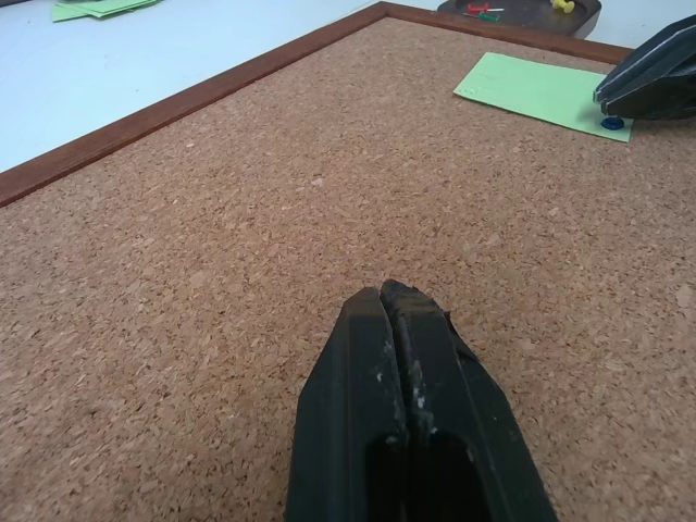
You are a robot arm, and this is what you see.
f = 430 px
1. Estimate the distance from the camera to pixel (240, 278). Answer in centimetres. Answer in JSON.
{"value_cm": 12.0}
2. Depth of the blue pushpin at (614, 123) from the viewer? Answer in centimetres. Answer in JSON.
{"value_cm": 16.7}
3. Estimate the distance from the camera to pixel (538, 280). Answer in centimetres. Answer in JSON.
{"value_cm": 11.5}
4. Please tell me the depth of pixel (86, 356) as seen from the camera. Answer in centimetres. Answer in JSON.
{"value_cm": 10.4}
5. How far is it from the blue pushpin at (614, 123) over to pixel (224, 172)? Answer in centimetres. Answer in JSON.
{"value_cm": 15.2}
